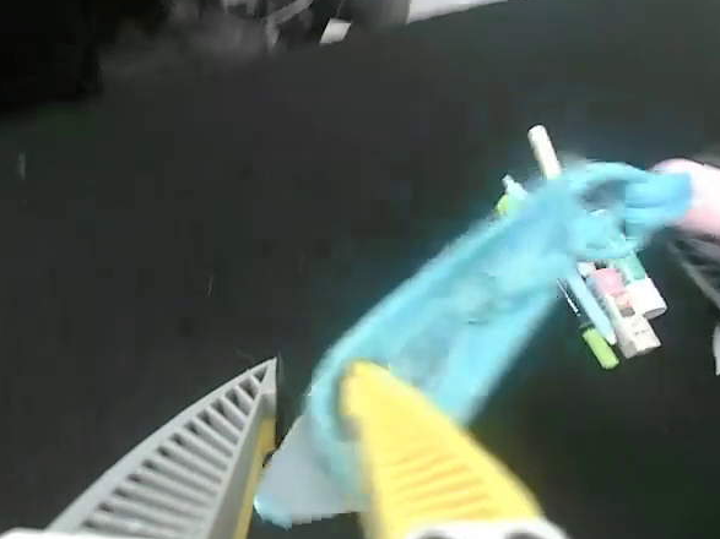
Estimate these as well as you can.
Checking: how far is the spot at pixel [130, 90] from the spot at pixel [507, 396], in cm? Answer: 38.9
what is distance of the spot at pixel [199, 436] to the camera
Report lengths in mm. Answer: 101
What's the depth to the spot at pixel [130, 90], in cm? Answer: 47.2
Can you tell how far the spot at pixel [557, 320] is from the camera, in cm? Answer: 37.3
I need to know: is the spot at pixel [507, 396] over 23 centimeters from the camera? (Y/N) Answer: Y
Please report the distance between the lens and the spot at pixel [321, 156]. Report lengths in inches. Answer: 17.3
